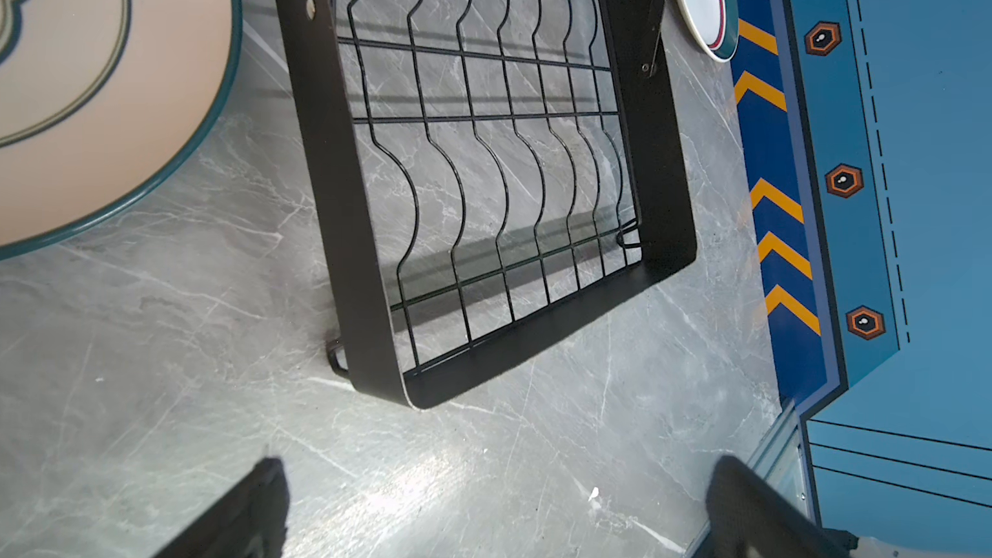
Input: Next target the cream plate at (x=64, y=55): what gripper-frame move gets the fingertips there? Roughly is fine.
Output: Travel 17 centimetres left, 7 centimetres up and 11 centimetres forward.
Input: How close are the fingertips to the rack at (x=340, y=156), distance-wise? Roughly is fine.
Output: About 13 centimetres from the rack at (x=340, y=156).
